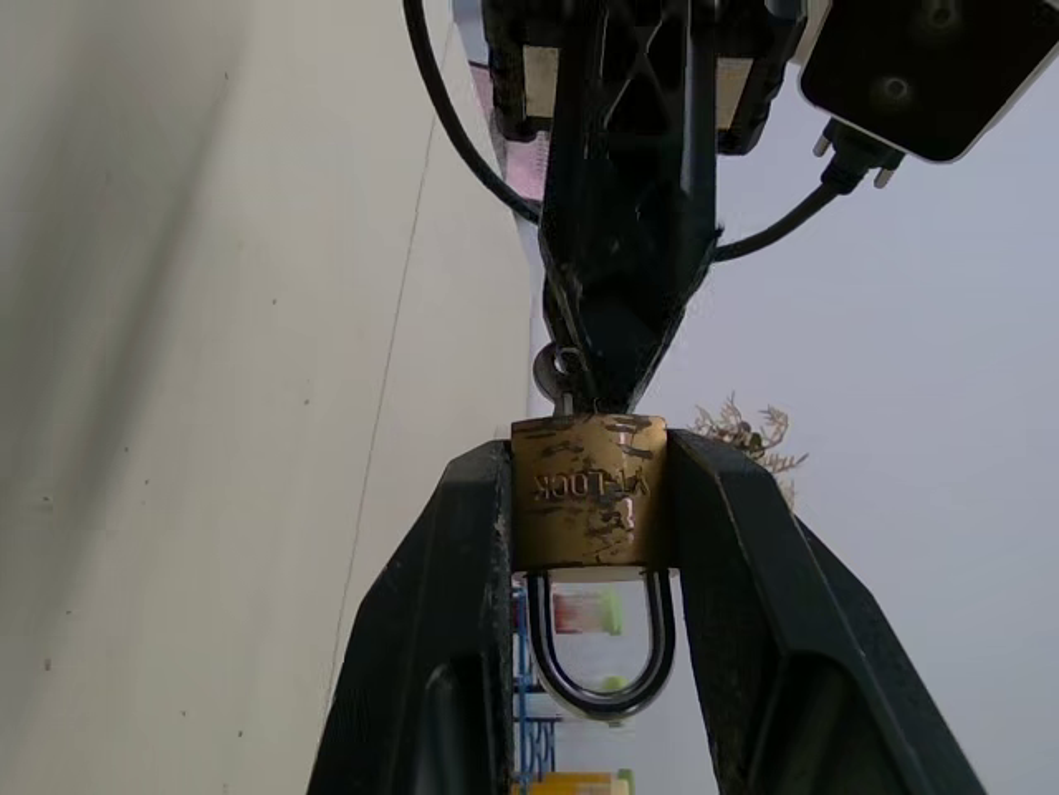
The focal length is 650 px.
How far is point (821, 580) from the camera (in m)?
0.064
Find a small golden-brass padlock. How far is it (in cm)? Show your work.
Pixel: (589, 501)
Edge pixels: (590, 416), (592, 565)
Size in the image = sqrt((592 - 590)^2 + (565 - 416)^2) = 149 px
Actual size: about 2.1 cm
Distance from the camera = focal length * actual size / size in the image = 650 * 2.1 / 149 = 9.2 cm
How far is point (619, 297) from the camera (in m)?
0.101
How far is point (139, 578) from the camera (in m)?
0.200
